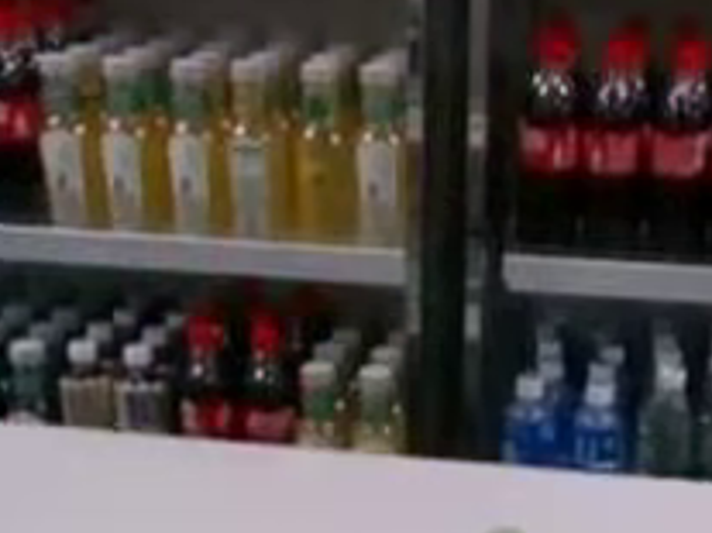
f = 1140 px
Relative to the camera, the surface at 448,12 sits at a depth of 1.150 meters.
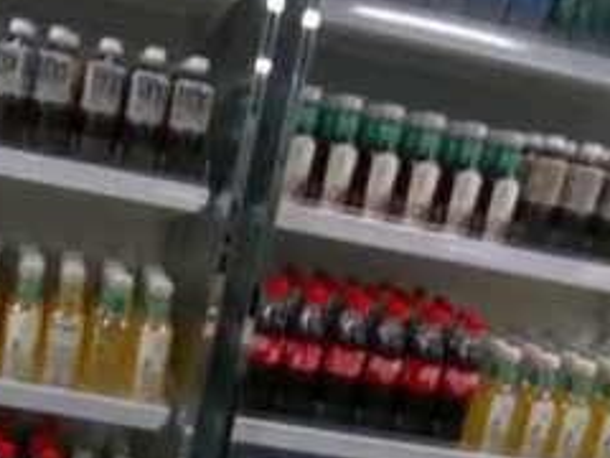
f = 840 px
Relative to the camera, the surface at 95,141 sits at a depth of 1.343 meters.
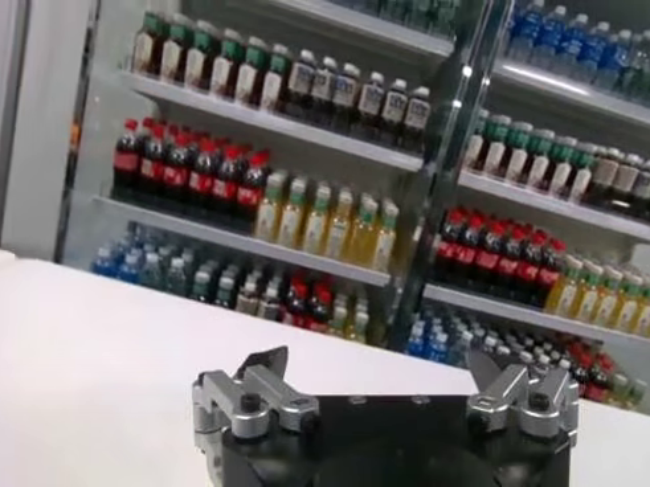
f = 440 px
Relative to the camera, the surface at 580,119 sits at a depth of 1.464 meters.
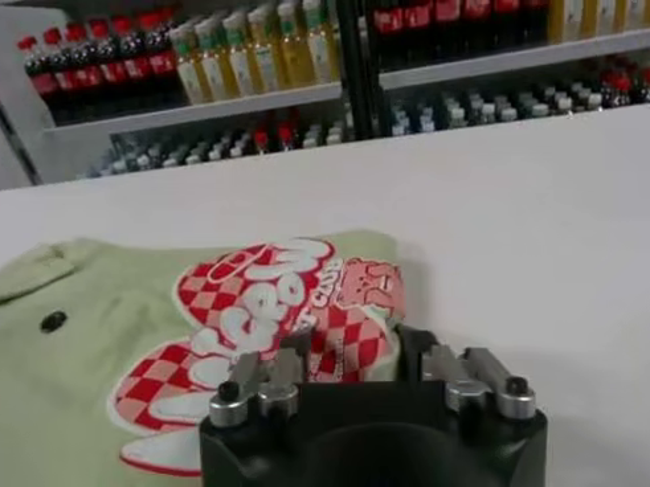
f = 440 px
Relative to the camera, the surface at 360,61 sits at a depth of 1.031 meters.
